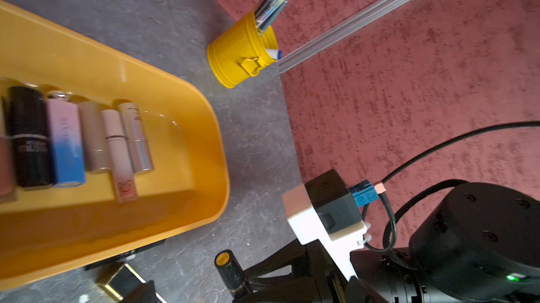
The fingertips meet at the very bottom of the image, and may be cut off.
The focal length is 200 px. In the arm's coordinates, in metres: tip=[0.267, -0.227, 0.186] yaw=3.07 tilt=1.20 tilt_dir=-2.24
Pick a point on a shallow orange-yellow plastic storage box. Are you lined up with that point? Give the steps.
Shallow orange-yellow plastic storage box: at (35, 237)
Going straight down, the gripper lands at: (101, 282)
Error right in the picture ≈ -0.051 m
Error up in the picture ≈ 0.031 m
Picture right, in the arm's axes = (cos(yaw), sin(yaw)) = (cos(3.07), sin(3.07)) = (-0.997, 0.072)
Picture up, in the arm's axes = (-sin(yaw), cos(yaw)) = (-0.072, -0.997)
Move = error right × picture right + error up × picture up = -0.051 × (-0.997, 0.072) + 0.031 × (-0.072, -0.997) = (0.049, -0.035) m
Target = tip + move = (0.267, -0.227) + (0.049, -0.035) = (0.316, -0.262) m
Distance to move = √(0.049² + (-0.035)²) = 0.060 m
Lined up (within 0.02 m)? 0.060 ≥ 0.02, so no
